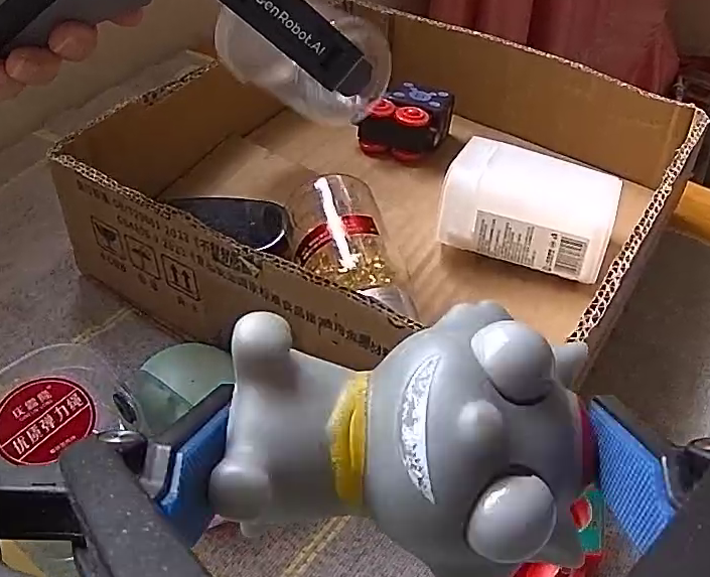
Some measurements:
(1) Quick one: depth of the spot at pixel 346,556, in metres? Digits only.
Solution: 0.279
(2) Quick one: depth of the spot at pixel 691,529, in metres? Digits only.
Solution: 0.072
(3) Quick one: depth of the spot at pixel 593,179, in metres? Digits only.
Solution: 0.361
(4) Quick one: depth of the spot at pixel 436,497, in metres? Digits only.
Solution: 0.110
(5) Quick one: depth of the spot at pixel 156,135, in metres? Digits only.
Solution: 0.393
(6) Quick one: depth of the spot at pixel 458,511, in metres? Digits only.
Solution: 0.110
